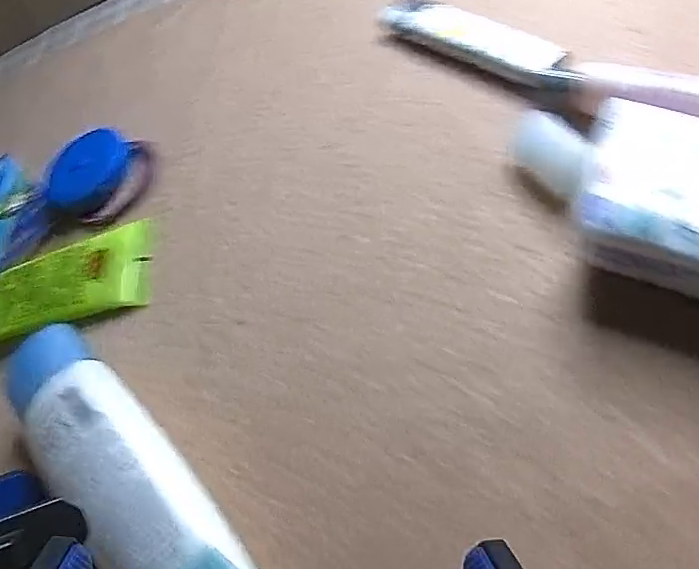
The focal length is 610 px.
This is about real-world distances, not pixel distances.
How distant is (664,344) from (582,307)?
0.092 ft

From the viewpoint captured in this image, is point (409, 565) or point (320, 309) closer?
point (409, 565)

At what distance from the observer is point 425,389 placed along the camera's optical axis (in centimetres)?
18.7

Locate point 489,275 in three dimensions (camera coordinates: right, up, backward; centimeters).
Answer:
(4.6, 0.4, -19.7)

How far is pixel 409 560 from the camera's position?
16.2 centimetres

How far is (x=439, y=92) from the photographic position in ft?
0.797

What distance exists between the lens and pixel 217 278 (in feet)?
0.780

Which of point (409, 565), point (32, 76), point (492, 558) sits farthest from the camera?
point (32, 76)

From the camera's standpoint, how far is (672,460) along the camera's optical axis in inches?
5.90

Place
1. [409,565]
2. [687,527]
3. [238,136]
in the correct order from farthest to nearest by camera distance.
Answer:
[238,136] → [409,565] → [687,527]

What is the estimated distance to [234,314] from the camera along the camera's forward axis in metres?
0.227

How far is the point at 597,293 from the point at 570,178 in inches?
1.53

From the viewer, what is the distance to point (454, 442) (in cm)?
17.5

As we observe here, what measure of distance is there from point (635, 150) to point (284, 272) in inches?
5.14

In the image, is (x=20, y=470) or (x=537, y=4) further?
(x=537, y=4)

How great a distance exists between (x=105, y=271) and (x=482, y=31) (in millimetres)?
191

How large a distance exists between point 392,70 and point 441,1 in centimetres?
5.1

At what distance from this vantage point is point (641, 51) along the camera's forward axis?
8.62 inches

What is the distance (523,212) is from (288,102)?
0.125 m

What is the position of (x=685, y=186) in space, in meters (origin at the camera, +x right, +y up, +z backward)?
(0.096, 0.031, -0.155)

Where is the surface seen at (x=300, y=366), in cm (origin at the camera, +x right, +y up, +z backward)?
(-1.7, -2.8, -20.6)

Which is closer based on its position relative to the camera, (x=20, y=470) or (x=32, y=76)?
(x=20, y=470)

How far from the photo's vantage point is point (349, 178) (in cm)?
23.8
